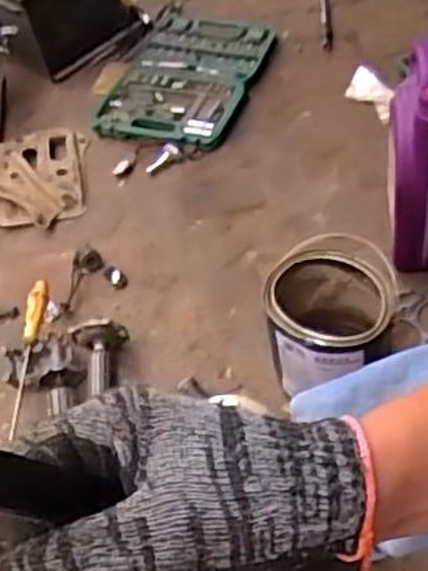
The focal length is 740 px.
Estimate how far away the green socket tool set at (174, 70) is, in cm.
143.7
